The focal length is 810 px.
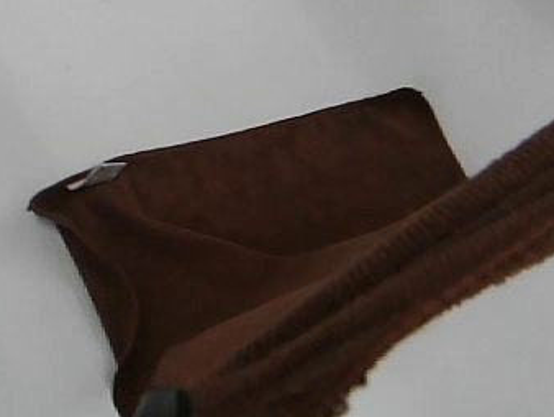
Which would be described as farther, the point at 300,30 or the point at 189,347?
the point at 300,30

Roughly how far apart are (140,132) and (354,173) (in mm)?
155

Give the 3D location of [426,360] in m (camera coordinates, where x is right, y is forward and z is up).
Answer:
(0.097, 0.541, -0.099)

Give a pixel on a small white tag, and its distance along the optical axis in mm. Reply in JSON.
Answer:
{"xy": [104, 174], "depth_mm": 542}

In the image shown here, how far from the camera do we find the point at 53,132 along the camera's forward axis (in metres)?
0.549

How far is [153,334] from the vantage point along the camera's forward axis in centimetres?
50.6

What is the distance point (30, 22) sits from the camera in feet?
1.898

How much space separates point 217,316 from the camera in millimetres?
519

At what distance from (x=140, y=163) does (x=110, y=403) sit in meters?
0.165

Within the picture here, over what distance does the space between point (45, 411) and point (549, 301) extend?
0.345m

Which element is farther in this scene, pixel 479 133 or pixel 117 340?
pixel 479 133

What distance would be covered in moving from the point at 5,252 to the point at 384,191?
0.264 m

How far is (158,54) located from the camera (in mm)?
590

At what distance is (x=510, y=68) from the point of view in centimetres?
65.0

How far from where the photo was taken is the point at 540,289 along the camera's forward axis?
58.0 cm

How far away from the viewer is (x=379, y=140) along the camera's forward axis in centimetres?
59.9

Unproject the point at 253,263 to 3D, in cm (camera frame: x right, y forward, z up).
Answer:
(-1.6, 53.7, -3.6)
